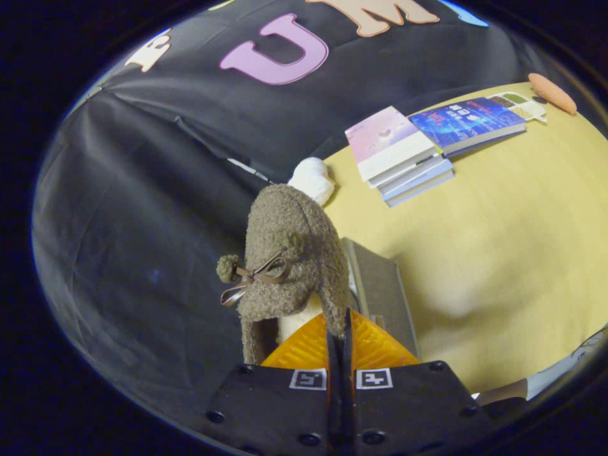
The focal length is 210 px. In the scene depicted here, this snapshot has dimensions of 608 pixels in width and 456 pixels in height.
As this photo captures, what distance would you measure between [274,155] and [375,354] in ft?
2.779

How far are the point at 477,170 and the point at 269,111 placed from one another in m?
0.682

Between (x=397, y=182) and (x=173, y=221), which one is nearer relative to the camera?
(x=397, y=182)

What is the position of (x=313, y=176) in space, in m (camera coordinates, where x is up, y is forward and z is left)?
(0.156, 0.534, -0.021)

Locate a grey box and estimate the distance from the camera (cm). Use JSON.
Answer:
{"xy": [380, 291], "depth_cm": 24.1}

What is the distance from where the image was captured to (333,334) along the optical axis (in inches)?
4.19

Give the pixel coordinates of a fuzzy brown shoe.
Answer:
(289, 253)

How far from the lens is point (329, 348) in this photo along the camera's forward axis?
0.092 metres

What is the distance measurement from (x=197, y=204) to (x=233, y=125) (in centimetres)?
36.3

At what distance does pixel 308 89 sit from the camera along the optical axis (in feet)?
1.844

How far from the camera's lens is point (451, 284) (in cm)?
26.7

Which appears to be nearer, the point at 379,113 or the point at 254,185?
the point at 379,113

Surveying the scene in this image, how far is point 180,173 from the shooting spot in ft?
1.921

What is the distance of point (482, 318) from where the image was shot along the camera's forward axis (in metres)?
0.203

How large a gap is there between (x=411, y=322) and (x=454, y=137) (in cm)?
41.8

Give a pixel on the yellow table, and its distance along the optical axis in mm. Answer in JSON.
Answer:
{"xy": [520, 241], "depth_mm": 197}

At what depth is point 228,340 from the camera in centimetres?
47.4

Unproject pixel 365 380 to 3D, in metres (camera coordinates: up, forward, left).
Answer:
(-0.066, 0.055, -0.020)

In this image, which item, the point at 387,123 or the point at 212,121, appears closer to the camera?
the point at 387,123

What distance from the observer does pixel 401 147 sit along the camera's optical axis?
1.154ft
